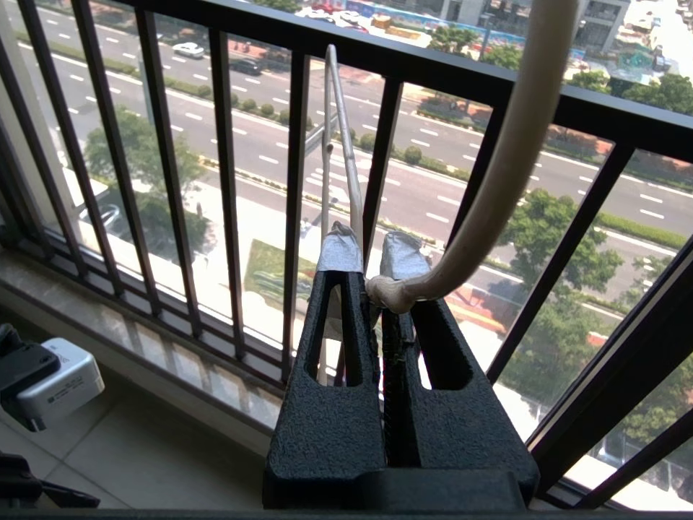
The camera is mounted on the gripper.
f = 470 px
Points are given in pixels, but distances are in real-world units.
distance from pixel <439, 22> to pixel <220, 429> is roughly 1.13 m
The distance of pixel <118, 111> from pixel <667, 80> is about 0.89 m.
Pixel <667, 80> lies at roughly 0.48 m from the camera.
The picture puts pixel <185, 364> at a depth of 1.20 m.
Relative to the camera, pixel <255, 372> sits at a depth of 1.11 m.
